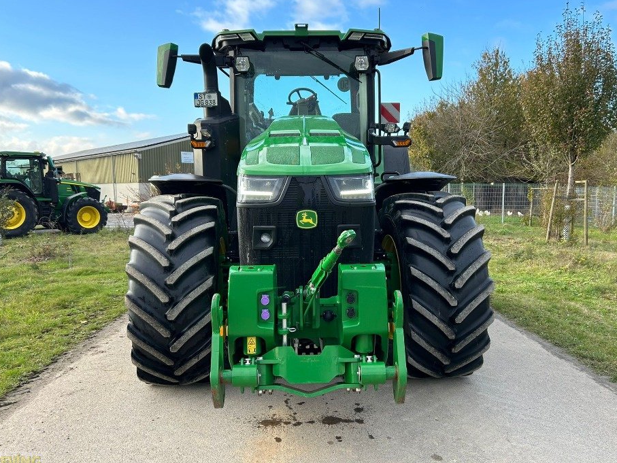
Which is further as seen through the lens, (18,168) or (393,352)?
(18,168)

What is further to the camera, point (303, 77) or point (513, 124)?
point (513, 124)

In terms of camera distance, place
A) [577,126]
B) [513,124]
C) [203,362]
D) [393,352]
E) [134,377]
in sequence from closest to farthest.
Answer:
[393,352] → [203,362] → [134,377] → [577,126] → [513,124]

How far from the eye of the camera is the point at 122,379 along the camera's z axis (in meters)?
3.97

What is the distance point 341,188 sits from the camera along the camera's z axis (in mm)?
2988

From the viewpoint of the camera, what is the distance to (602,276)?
7742 mm

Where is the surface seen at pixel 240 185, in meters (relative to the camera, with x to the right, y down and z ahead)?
(-0.43, -0.29, 3.07)

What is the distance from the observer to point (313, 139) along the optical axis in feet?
10.7

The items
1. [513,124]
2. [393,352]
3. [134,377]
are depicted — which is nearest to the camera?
[393,352]

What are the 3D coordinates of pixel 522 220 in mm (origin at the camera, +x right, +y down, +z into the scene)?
(7984, -406, 17962)

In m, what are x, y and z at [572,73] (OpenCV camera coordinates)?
(6.20, -3.70, 11.28)

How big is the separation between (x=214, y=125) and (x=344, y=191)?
174cm

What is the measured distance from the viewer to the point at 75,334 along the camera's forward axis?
17.3 feet

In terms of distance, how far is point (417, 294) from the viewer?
3.22 meters

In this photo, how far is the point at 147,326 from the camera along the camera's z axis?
10.4 ft

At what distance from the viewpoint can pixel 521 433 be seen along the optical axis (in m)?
3.00

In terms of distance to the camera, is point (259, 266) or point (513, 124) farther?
point (513, 124)

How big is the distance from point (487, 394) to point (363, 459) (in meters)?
1.30

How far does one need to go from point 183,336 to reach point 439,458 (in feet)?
5.63

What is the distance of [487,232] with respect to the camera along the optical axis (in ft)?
49.0

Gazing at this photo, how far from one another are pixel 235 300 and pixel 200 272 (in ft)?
1.76

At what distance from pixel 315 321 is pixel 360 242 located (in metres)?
0.60

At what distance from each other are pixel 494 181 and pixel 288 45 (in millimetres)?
23334
